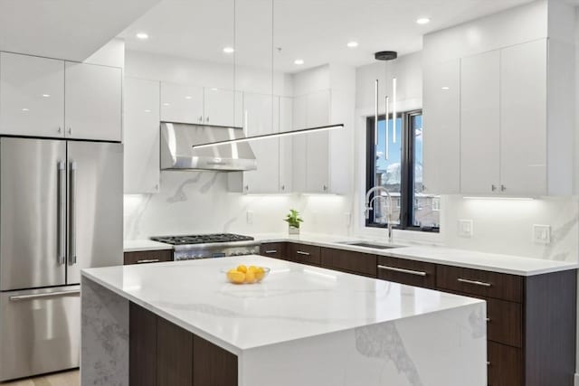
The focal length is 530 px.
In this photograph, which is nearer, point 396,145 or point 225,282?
point 225,282

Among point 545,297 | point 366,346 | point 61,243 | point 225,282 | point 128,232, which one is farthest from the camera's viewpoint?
point 128,232

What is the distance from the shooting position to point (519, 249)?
13.1ft

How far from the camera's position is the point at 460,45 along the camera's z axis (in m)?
4.13

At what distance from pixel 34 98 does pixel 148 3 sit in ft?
5.77

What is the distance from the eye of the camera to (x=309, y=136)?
18.8 feet

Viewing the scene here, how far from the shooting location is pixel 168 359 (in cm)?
290

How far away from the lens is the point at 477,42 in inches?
158

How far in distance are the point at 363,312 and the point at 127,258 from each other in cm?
297

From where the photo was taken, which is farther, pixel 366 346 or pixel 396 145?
pixel 396 145

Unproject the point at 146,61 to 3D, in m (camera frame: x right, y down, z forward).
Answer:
(-1.38, -1.26, 5.07)

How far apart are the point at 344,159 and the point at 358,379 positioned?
387 centimetres

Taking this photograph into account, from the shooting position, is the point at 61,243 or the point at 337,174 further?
the point at 337,174

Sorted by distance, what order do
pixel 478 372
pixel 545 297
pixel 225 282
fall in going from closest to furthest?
1. pixel 478 372
2. pixel 225 282
3. pixel 545 297

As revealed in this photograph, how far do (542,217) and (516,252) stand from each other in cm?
34

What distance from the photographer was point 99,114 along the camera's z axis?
4375mm

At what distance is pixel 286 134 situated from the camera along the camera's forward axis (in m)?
3.11

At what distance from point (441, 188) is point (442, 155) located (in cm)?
26

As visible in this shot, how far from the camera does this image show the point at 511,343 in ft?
11.2

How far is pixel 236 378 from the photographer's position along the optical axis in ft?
7.61

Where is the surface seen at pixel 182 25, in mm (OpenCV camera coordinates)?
(-863, -1348, 4254)

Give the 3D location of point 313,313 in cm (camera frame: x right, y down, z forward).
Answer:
(10, 48, 211)

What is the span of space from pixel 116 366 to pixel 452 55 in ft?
10.9
